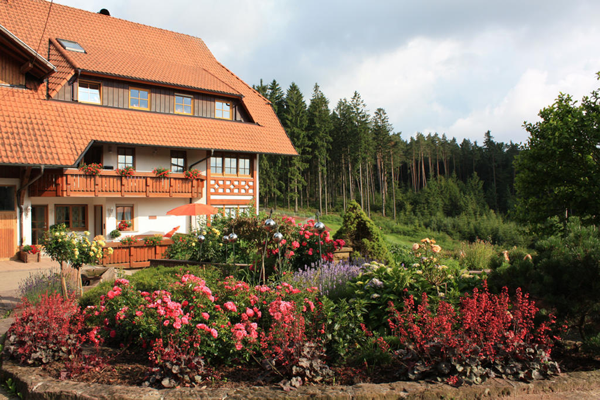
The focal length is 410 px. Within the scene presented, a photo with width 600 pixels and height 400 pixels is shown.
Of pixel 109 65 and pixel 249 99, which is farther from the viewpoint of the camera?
pixel 249 99

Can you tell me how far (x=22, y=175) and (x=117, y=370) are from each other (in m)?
14.2

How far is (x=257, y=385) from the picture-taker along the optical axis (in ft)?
11.7

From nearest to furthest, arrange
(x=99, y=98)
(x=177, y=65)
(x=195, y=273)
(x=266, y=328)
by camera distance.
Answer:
(x=266, y=328)
(x=195, y=273)
(x=99, y=98)
(x=177, y=65)

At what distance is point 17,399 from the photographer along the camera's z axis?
374 cm

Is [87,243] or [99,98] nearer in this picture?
[87,243]

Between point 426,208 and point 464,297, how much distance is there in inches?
1947

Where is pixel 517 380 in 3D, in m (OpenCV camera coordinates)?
(1.88, 1.56, 3.51)

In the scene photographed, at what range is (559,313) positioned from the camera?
4094mm

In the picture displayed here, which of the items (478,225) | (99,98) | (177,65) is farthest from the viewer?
(478,225)

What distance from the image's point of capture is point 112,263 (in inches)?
539

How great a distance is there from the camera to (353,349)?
4254 millimetres

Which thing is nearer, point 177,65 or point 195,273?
point 195,273

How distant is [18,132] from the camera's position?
48.0ft

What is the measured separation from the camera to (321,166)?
147 feet

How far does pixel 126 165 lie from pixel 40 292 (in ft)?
38.2

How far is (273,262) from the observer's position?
26.2 ft

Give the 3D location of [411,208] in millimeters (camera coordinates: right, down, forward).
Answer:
(14367, 1137, 52688)

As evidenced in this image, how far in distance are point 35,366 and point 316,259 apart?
5.25 m

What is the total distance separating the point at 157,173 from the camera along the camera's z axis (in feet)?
57.8

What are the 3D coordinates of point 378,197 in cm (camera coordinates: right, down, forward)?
(1156, -43, 5975)

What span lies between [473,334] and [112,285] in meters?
5.57

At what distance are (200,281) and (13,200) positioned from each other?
14.0 metres
